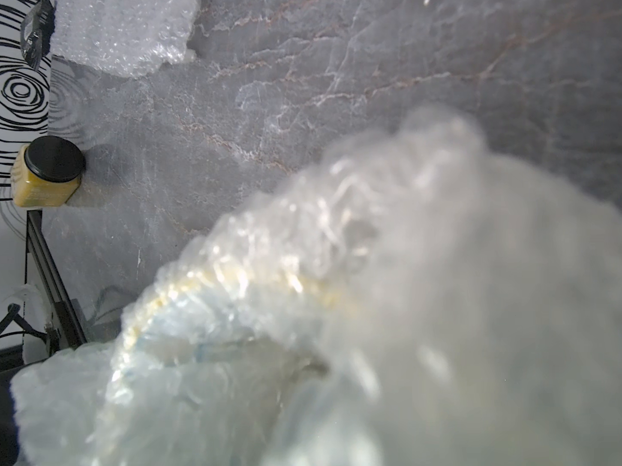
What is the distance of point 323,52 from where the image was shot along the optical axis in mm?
118

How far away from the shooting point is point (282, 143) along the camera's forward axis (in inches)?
5.35

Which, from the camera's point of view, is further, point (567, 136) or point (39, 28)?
point (39, 28)

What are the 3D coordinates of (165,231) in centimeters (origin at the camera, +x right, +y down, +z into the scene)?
(-10.3, -0.1, 21.6)

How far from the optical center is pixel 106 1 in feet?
0.789

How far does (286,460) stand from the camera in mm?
66

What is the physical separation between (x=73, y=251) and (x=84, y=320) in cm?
7.9

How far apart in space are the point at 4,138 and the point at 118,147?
1.160ft

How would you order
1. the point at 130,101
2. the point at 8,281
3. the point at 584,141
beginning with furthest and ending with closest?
the point at 8,281, the point at 130,101, the point at 584,141

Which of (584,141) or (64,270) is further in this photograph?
(64,270)

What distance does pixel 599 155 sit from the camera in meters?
0.065

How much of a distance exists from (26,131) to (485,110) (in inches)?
24.91

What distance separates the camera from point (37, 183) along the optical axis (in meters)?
0.313

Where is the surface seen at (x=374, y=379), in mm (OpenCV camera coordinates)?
(14, 30, 63)

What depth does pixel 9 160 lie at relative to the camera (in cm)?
48.0

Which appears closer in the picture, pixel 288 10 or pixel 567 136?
pixel 567 136

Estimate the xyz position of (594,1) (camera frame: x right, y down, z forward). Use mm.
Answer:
(71, -54, 64)

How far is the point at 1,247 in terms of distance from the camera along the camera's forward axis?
53.3 centimetres

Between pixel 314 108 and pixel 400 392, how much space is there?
0.104 m

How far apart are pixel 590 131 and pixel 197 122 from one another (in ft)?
0.609

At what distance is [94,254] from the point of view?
324 millimetres

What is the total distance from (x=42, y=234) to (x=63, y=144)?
0.835 feet

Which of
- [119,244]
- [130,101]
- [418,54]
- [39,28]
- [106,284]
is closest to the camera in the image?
[418,54]
